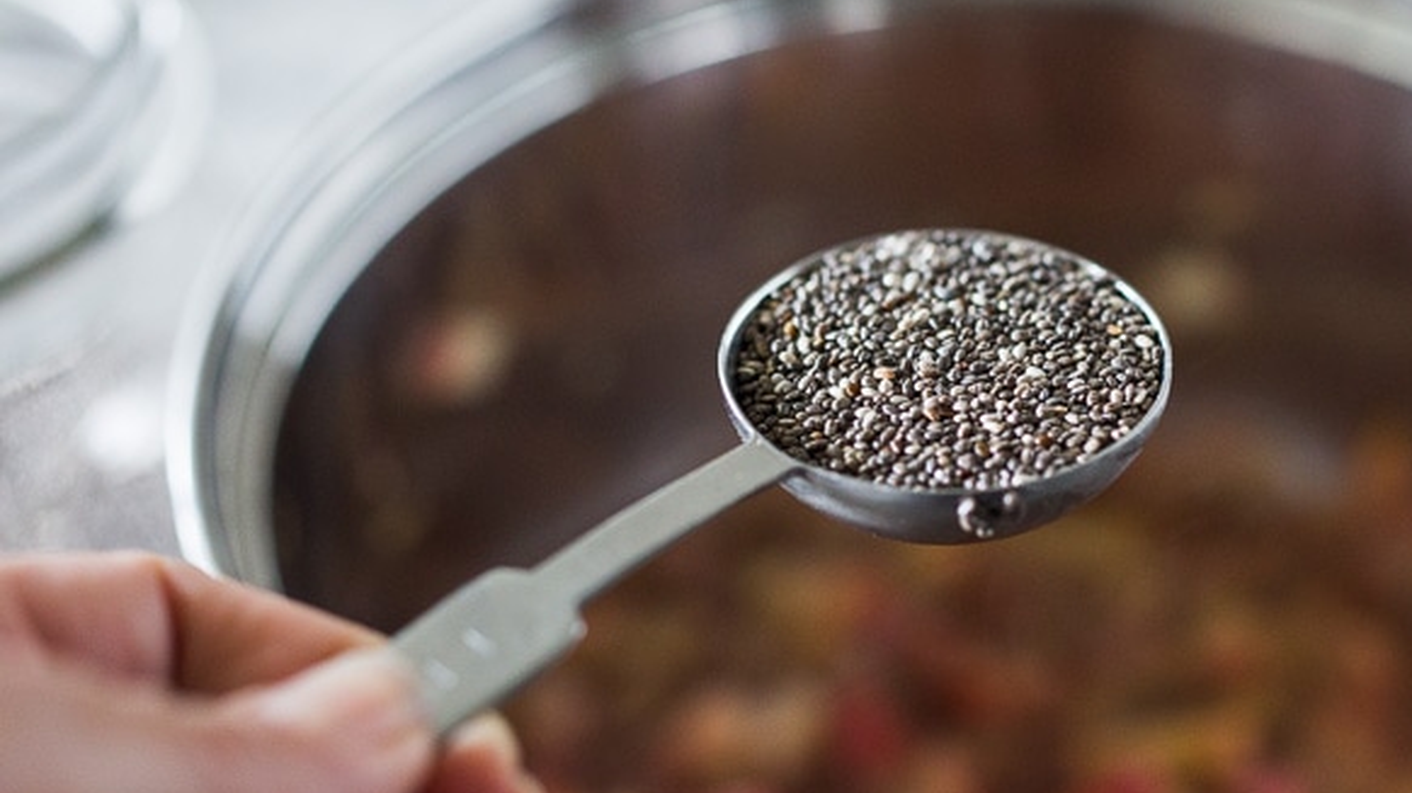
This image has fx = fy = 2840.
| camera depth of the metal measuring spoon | 299 mm |
